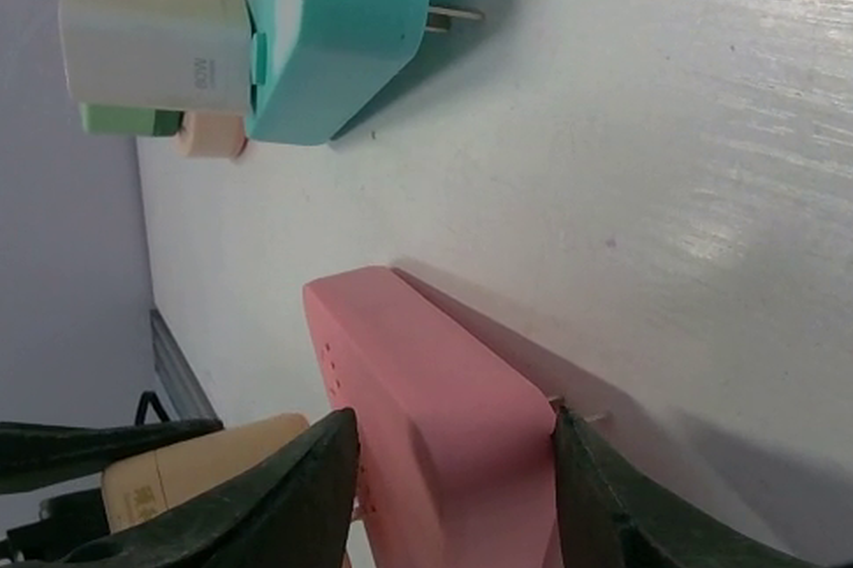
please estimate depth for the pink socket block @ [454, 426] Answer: Its depth is about 15.3 centimeters.
